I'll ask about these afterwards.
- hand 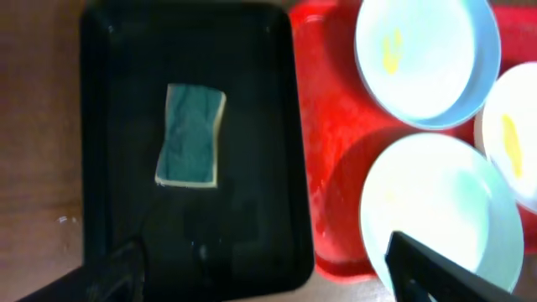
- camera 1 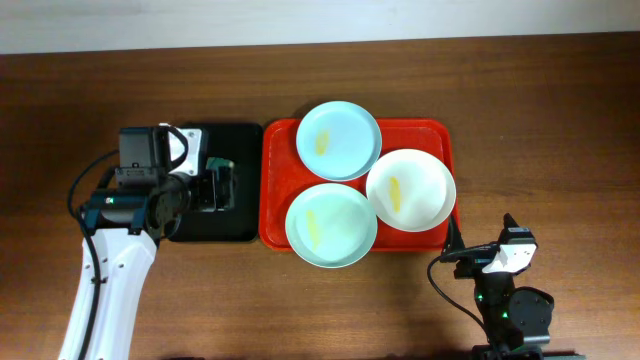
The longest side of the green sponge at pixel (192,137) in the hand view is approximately 4 inches.
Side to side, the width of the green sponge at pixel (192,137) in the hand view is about 2 inches.
